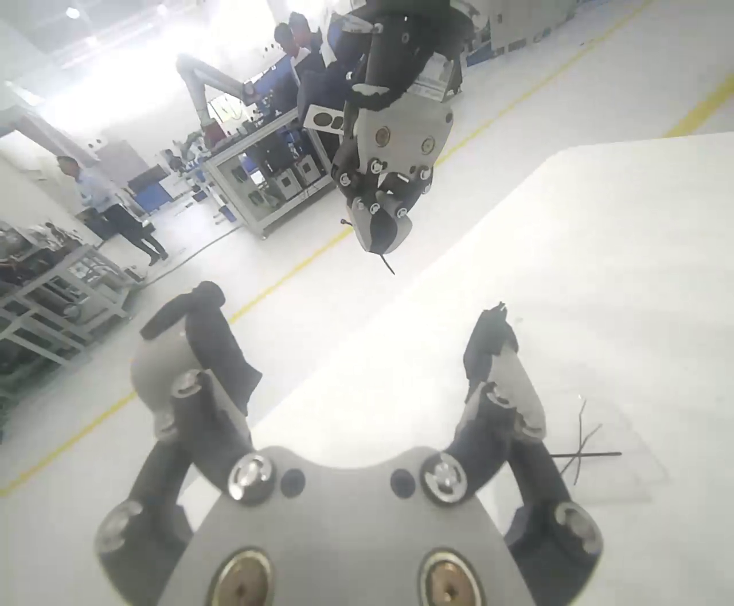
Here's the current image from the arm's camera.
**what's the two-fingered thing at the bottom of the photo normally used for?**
it's used for gripping and picking up objects.

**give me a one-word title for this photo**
robotics

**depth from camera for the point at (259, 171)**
2.95m

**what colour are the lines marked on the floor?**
yellow

